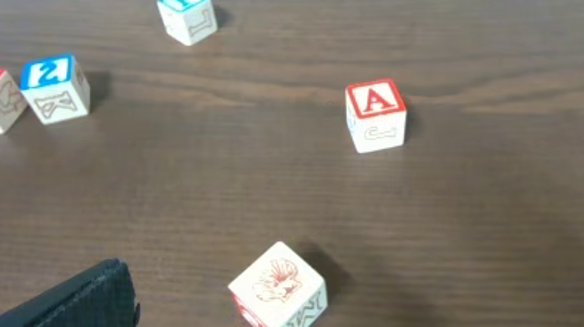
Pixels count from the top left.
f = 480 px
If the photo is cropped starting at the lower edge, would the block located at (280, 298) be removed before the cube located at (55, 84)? yes
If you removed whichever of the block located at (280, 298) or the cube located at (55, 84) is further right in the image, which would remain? the cube
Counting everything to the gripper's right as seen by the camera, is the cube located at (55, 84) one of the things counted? no
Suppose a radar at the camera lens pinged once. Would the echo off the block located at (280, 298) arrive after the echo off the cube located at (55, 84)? no
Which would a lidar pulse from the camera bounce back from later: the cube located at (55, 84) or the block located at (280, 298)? the cube
